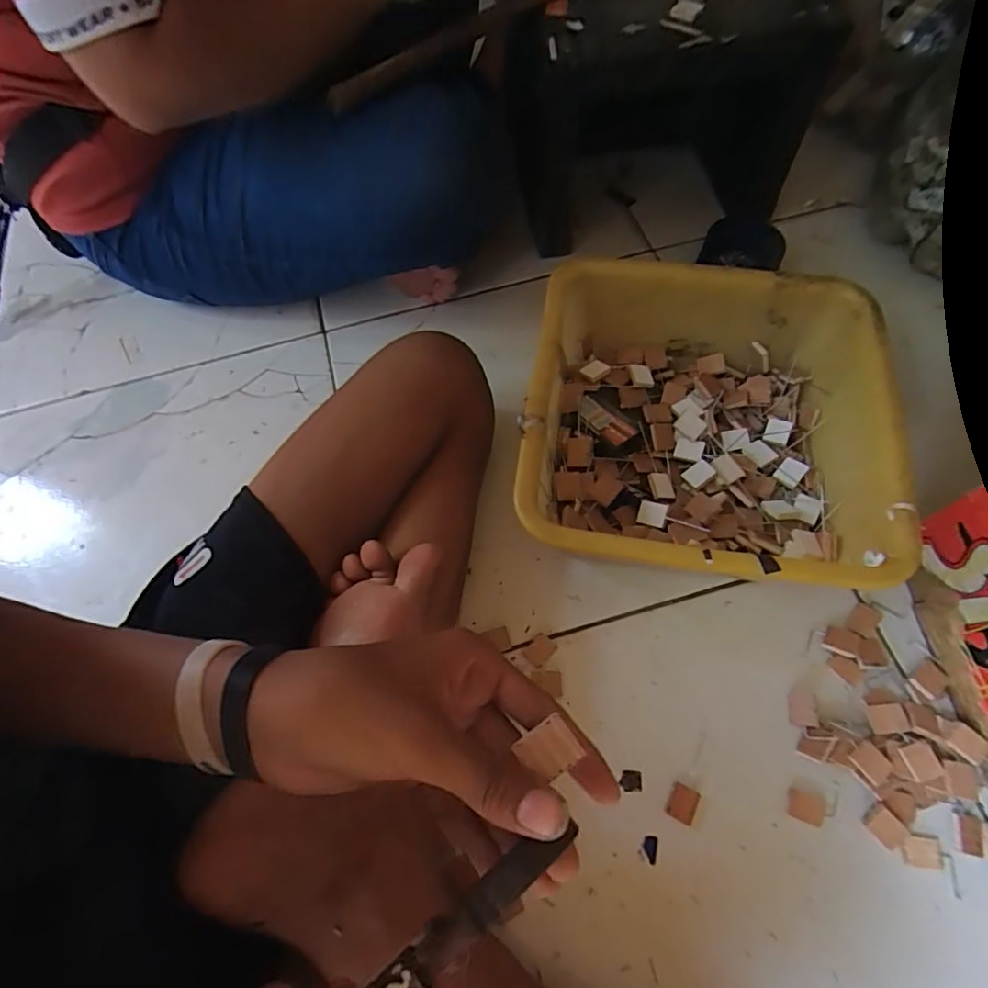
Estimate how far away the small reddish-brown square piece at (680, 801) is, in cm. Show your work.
Edge pixels: (690, 786), (676, 821)
Real span ≈ 2.7 cm
Span in the image = √((690 - 676)² + (821 - 786)²) = 38 px
Focal length ≈ 550 px
Depth = focal length · real span / span in the image = 550 · 2.7 / 38 = 39.1 cm
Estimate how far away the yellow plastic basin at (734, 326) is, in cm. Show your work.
Edge pixels: (520, 425), (904, 425)
Real span ≈ 32.3 cm
Span in the image = 904 - 520 = 384 px
Depth = focal length · real span / span in the image = 550 · 32.3 / 384 = 46.3 cm
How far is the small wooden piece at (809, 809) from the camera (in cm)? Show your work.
Edge pixels: (806, 788), (806, 824)
Real span ≈ 2.6 cm
Span in the image = 824 - 788 = 36 px
Depth = focal length · real span / span in the image = 550 · 2.6 / 36 = 39.7 cm
